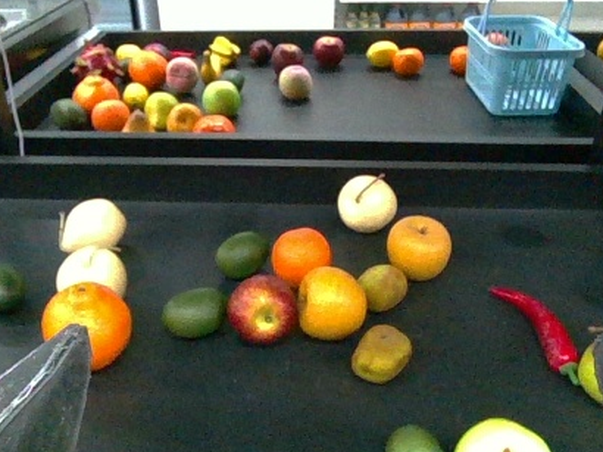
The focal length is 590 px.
Imagine arms parked at each side of the frame. Which arm, right or left, would need to stretch less to reach the red chili pepper seen at (539,324)?
Answer:
right
Suppose this photo were printed on window glass so it reads correctly from indoors. Seen from indoors, is the red apple to the right or left of the red chili pepper seen at (539,324)?
Answer:
left
